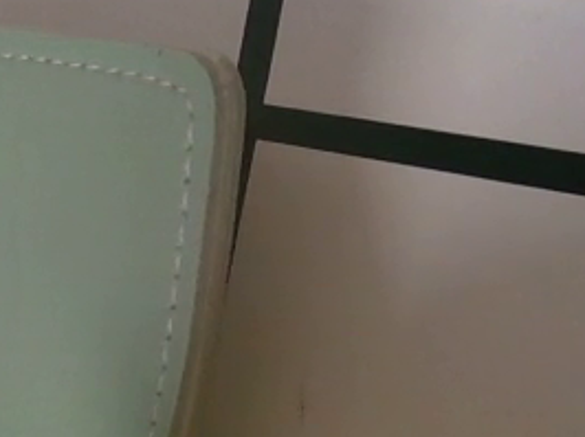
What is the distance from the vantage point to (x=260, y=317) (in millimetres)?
98

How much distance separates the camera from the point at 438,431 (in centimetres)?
9.3

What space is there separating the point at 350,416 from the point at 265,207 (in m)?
0.025

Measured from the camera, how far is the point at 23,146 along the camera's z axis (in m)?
0.100

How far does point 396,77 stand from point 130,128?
0.029 m

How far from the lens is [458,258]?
0.302ft

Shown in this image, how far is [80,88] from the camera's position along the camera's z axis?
0.097 m

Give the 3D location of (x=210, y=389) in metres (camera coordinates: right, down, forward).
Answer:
(-0.009, 0.019, 0.098)

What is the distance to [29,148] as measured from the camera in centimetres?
10.0

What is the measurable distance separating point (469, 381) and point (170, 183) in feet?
0.121

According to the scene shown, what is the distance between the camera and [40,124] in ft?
0.325

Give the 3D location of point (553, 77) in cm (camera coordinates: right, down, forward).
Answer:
(2.4, -1.3, 9.0)

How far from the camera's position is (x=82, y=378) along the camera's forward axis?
0.319ft

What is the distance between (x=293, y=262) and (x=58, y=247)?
2.7 centimetres

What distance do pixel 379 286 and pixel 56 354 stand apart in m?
0.038

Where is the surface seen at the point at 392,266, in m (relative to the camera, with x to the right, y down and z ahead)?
(0.010, 0.005, 0.094)

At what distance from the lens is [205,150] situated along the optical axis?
92mm

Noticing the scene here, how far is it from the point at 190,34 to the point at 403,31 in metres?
0.024
